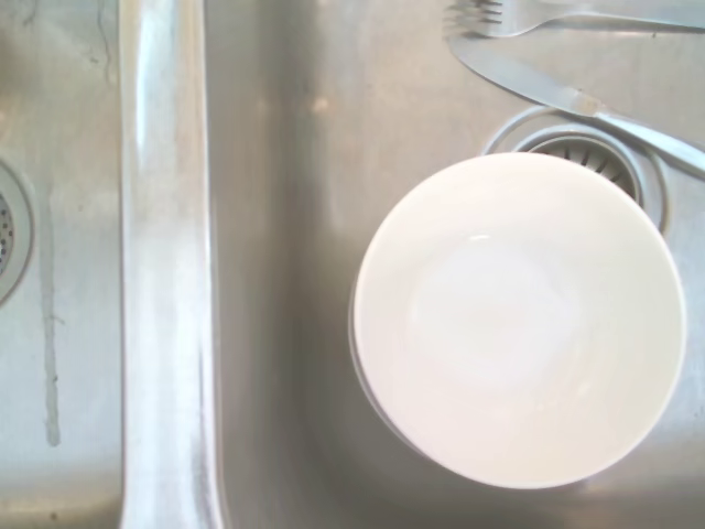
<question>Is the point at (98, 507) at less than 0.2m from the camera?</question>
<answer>No</answer>
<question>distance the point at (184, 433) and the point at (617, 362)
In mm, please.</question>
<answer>200mm</answer>
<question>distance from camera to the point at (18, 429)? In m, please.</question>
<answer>0.392m</answer>
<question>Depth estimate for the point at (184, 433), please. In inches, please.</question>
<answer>7.9in</answer>
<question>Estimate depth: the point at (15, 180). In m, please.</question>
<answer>0.402m</answer>
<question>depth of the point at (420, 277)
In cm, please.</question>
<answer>31.2cm</answer>
